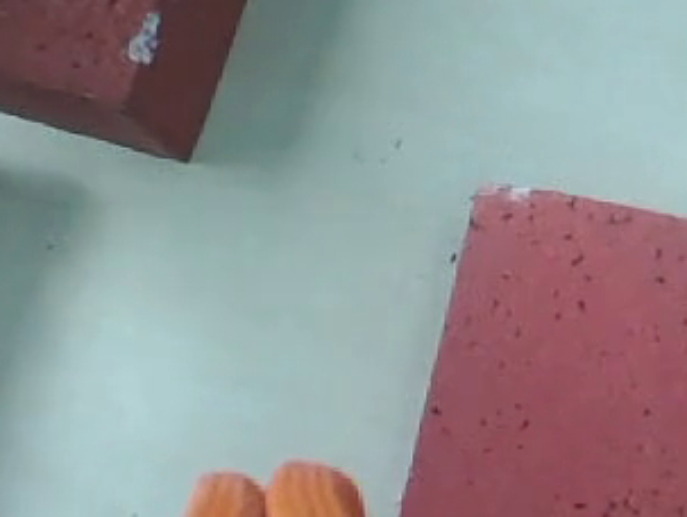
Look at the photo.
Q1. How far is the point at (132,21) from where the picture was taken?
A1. 24.9 cm.

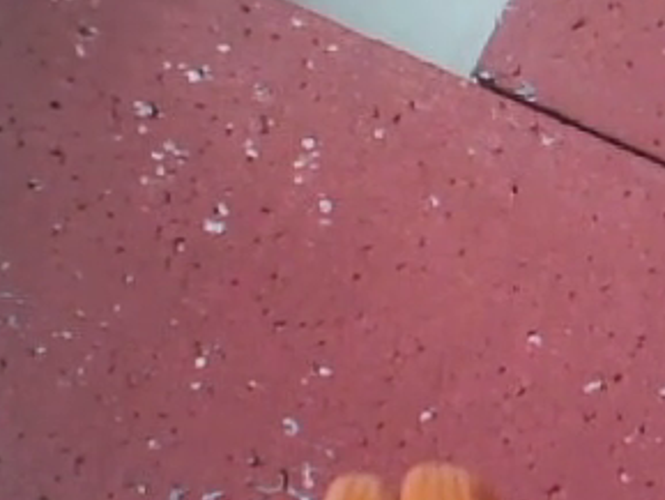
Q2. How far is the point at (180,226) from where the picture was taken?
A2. 22.9 cm.

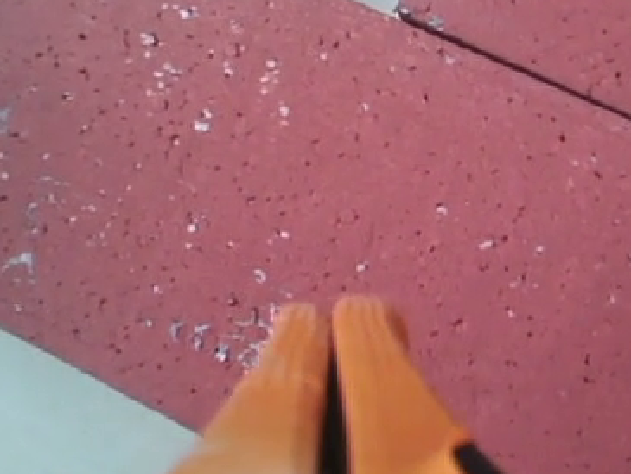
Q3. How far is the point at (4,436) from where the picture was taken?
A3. 29.4 cm.

